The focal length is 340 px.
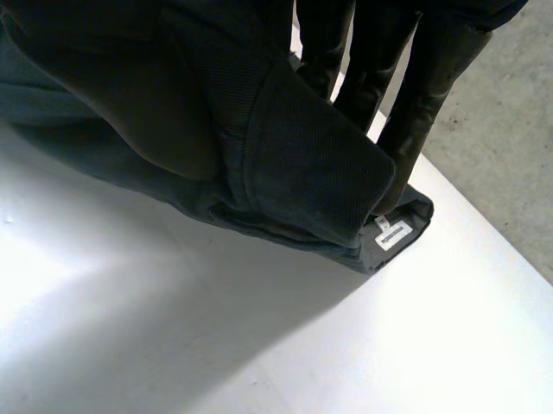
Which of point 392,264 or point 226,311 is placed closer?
point 226,311

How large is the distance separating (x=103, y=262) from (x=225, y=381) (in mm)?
98

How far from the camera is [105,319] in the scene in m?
0.179

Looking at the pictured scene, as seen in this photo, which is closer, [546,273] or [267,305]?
[267,305]

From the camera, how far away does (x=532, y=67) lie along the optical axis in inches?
19.90

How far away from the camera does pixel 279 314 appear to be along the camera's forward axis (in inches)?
9.16

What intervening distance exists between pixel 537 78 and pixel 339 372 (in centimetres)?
53.9

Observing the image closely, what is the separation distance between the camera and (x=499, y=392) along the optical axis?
1.005 feet

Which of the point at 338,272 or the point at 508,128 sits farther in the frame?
the point at 508,128

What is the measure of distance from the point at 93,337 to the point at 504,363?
1.227 feet

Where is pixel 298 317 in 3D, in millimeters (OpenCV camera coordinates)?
(18, 80, 239)

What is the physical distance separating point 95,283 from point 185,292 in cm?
5.0

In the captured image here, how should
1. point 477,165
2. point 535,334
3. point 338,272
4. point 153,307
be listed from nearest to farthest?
point 153,307 < point 338,272 < point 535,334 < point 477,165

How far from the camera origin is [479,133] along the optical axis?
22.39 inches

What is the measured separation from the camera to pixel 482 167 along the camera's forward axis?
0.578m

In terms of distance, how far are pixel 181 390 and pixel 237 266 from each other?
86 mm

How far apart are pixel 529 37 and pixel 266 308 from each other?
0.565m

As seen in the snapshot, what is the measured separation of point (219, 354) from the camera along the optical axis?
0.195 m

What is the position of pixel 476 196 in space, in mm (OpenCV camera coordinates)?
(357, -14, 594)

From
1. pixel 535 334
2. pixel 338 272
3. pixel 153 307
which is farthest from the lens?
pixel 535 334

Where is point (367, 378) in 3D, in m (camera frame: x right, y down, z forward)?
(0.066, 0.123, 0.239)

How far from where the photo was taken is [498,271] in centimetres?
47.7

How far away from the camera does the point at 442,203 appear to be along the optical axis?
1.747ft
